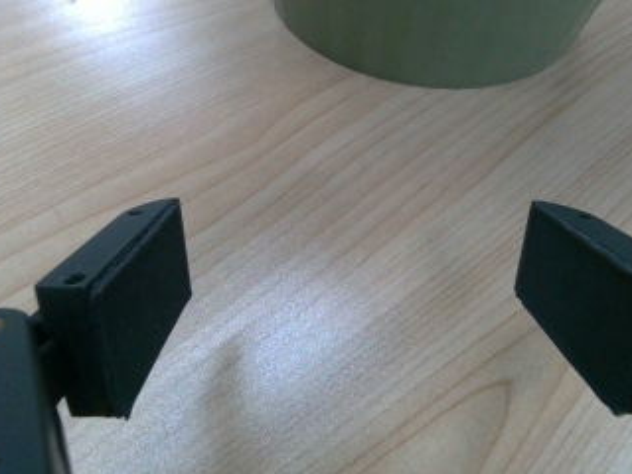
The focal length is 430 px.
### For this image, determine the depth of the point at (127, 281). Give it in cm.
7.6 cm

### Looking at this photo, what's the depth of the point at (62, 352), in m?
0.068 m

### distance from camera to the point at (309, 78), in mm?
189 mm

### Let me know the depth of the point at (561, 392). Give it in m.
0.121 m

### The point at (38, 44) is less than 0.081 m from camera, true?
no

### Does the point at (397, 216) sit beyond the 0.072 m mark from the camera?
yes

